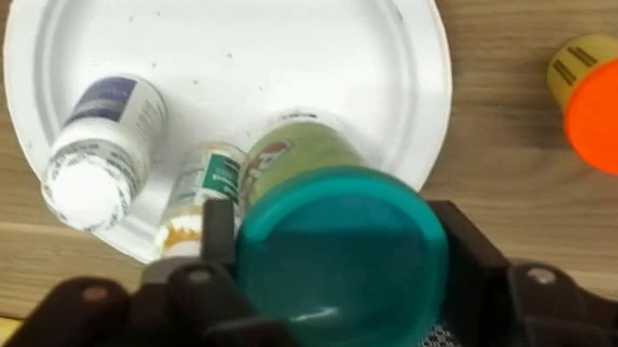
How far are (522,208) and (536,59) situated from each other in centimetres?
8.5

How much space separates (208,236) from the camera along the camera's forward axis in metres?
0.142

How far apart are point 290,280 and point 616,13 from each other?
24.1 centimetres

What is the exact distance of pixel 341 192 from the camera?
0.491 ft

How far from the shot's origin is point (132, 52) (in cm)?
33.4

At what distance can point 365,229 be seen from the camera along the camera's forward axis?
0.158 metres

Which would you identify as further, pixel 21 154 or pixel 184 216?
pixel 21 154

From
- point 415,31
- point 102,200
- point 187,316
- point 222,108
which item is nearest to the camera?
point 187,316

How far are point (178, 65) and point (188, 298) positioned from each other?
9.44 inches

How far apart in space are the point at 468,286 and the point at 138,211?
257 mm

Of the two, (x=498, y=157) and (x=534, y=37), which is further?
(x=498, y=157)

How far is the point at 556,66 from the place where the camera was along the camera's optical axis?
1.082 ft

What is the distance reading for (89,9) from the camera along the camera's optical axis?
0.322m

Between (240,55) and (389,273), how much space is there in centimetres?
20.1

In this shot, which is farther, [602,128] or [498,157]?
[498,157]

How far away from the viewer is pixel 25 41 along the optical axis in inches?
12.33

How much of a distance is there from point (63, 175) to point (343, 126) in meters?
0.147

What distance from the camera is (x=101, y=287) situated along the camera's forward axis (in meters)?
0.114

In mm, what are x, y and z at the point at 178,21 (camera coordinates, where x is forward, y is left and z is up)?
(327, 65, 76)

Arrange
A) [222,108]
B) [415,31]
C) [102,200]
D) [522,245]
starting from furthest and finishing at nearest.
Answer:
1. [522,245]
2. [222,108]
3. [415,31]
4. [102,200]

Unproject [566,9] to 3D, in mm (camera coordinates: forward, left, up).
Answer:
(328, -116, 76)

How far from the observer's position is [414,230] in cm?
15.6

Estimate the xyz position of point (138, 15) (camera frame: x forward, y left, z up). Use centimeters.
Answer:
(32.5, 8.5, 7.9)
